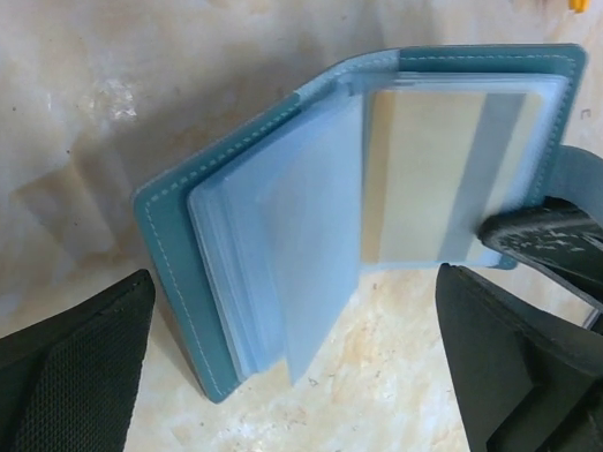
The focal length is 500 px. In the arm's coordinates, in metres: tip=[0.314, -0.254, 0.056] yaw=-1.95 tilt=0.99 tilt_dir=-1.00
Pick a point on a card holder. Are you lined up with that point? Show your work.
Card holder: at (166, 220)
Spot straight below the gripper: (285, 274)
Offset right in the image ~ -0.042 m
Offset up in the image ~ 0.021 m
Image right, in the arm's axes = (cos(yaw), sin(yaw)) = (cos(-1.95), sin(-1.95)) = (-0.370, -0.929)
Image up, in the arm's axes = (-sin(yaw), cos(yaw)) = (0.929, -0.370)
Move = offset right * image right + offset up * image up = -0.042 * (-0.370, -0.929) + 0.021 * (0.929, -0.370) = (0.035, 0.031) m
New position = tip + move = (0.314, -0.254) + (0.035, 0.031) = (0.349, -0.223) m
Distance to move = sqrt(0.035**2 + 0.031**2) = 0.047 m
Lined up (within 0.02 m)? 0.047 >= 0.02, so no
